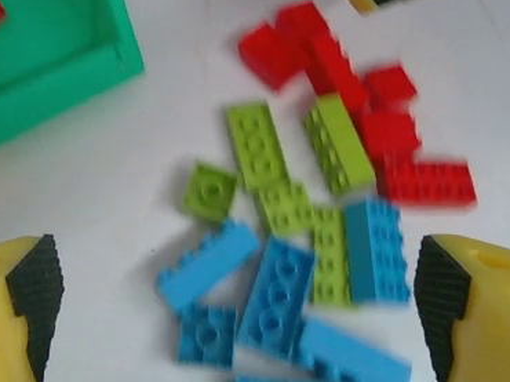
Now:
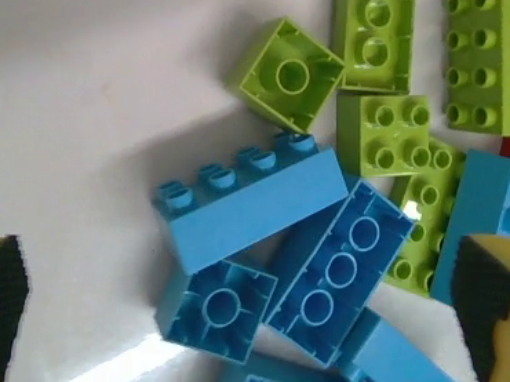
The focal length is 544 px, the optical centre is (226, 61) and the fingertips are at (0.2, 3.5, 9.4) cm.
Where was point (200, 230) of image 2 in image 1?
[179, 289]
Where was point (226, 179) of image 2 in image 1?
[187, 255]
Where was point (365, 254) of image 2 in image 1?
[291, 284]
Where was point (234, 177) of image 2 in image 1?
[191, 252]
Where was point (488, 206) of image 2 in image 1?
[362, 233]
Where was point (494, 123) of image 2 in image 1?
[345, 180]
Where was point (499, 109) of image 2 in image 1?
[343, 170]
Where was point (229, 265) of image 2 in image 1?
[207, 309]
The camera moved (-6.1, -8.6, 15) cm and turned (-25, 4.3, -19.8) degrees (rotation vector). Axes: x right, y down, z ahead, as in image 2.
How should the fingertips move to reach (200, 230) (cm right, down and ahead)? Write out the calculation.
Same point in image 1: (179, 289)
Lens distortion: small
Corrected for the turn = (179, 289) rotated by (25, -4.3, 19.8) degrees = (112, 11)
Parallax in y = 11 − 230 = -219 px
Pixels from centre = 11 − 61 = -50 px
Depth = (focal length × move down − pixels from centre × move ahead) / parallax = (544 × (-8.6) − (-50) × 15) / (-219) = (-4678.4 − (-750)) / (-219) = -3928.4 / (-219) = 17.9 cm
Right of the camera = (x − centre x) × depth / focal length = (200 − 226) × 17.9 / 544 = -0.9 cm
Down from the camera = (y − centre y) × depth / focal length = (230 − 61) × 17.9 / 544 = 5.6 cm
From the fingertips = (right, down, depth) − fingertips = (-0.9, 5.6, 17.9) − (0.2, 3.5, 9.4) = (-1.1, 2.1, 8.5) cm
Between the fingers? no
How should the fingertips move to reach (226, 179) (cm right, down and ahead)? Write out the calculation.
Same point in image 1: (187, 255)
Lens distortion: small
Corrected for the turn = (187, 255) rotated by (25, -4.3, 19.8) degrees = (128, -16)
Parallax in y = -16 − 179 = -195 px
Pixels from centre = -16 − 61 = -77 px
Depth = (focal length × move down − pixels from centre × move ahead) / parallax = (544 × (-8.6) − (-77) × 15) / (-195) = (-4678.4 − (-1155)) / (-195) = -3523.4 / (-195) = 18.1 cm
Right of the camera = (x − centre x) × depth / focal length = (226 − 226) × 18.1 / 544 = 0.0 cm
Down from the camera = (y − centre y) × depth / focal length = (179 − 61) × 18.1 / 544 = 3.9 cm
From the fingertips = (right, down, depth) − fingertips = (0.0, 3.9, 18.1) − (0.2, 3.5, 9.4) = (-0.2, 0.4, 8.7) cm
Between the fingers? no
